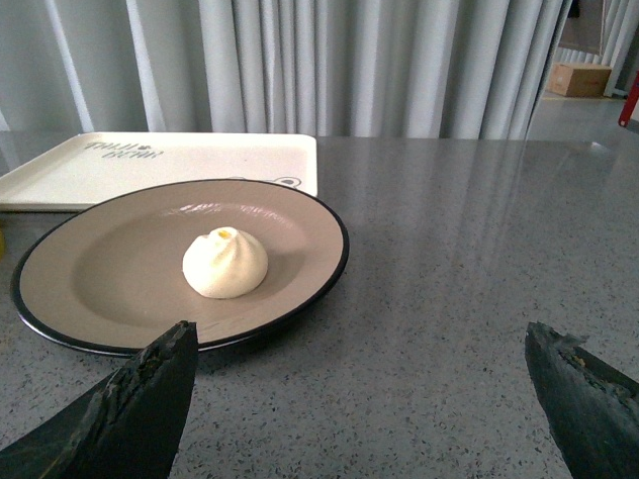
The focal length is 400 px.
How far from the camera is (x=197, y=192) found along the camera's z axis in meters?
0.38

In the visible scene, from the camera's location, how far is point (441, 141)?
702 mm

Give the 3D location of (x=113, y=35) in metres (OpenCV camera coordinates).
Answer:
(-0.341, -0.337, 0.665)

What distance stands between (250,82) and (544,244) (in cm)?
50.8

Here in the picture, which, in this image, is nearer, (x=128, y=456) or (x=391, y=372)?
(x=128, y=456)

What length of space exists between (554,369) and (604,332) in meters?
0.25

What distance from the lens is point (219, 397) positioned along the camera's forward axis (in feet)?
0.77

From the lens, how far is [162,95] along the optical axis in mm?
674

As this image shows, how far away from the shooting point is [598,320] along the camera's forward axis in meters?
0.30

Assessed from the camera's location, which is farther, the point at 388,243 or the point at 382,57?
the point at 382,57

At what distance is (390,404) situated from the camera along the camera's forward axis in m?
0.23

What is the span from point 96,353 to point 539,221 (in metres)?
0.43

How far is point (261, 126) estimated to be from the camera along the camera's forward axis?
71.2 cm

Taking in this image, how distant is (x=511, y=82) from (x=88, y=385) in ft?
2.36

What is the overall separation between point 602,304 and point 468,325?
118 millimetres

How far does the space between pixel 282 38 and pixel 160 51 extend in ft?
0.65

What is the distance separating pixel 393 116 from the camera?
73.6cm

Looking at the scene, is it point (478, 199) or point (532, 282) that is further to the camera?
point (478, 199)

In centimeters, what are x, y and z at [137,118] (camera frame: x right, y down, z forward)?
(-33.6, -22.2, 74.0)

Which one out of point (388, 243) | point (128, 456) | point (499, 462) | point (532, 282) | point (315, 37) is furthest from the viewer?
point (315, 37)

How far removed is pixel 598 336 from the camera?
28.3 centimetres

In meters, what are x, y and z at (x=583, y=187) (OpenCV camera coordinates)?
(0.352, -0.069, 0.530)

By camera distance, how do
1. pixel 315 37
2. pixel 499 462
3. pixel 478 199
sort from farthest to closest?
pixel 315 37 > pixel 478 199 > pixel 499 462
